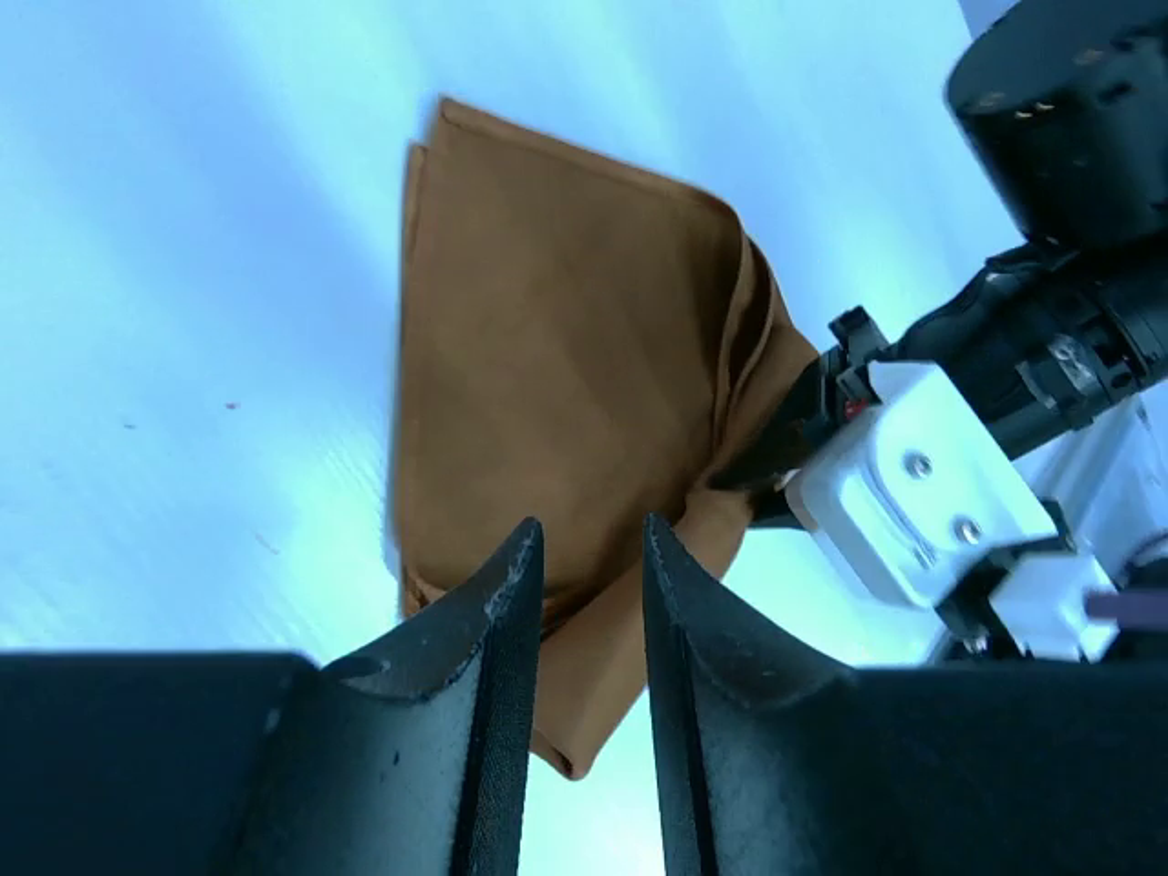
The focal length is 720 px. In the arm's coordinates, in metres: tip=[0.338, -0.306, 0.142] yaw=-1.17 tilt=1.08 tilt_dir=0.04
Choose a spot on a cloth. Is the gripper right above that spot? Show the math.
Cloth: pixel (603, 345)
Going straight down, the gripper lands at: (388, 522)
Error right in the picture ≈ 0.093 m
Error up in the picture ≈ 0.076 m
Picture right, in the arm's axes = (cos(yaw), sin(yaw)) = (cos(-1.17), sin(-1.17)) = (0.390, -0.921)
Picture up, in the arm's axes = (-sin(yaw), cos(yaw)) = (0.921, 0.390)
Move = error right × picture right + error up × picture up = 0.093 × (0.390, -0.921) + 0.076 × (0.921, 0.390) = (0.106, -0.056) m
Target = tip + move = (0.338, -0.306) + (0.106, -0.056) = (0.444, -0.362) m
Length of the move = √(0.106² + (-0.056)²) = 0.120 m
Lined up (within 0.02 m)? 0.120 ≥ 0.02, so no
